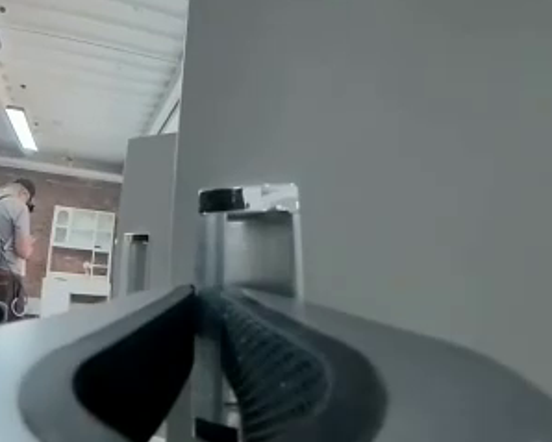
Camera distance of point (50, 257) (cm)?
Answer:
Roughly 359.6 centimetres.
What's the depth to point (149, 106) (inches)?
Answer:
Roughly 109.4 inches.
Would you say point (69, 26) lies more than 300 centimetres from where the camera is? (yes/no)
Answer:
No.
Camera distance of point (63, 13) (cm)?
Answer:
Roughly 133.1 centimetres.
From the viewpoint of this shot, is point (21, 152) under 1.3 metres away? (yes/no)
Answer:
No.
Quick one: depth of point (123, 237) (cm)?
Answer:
Roughly 36.0 centimetres.
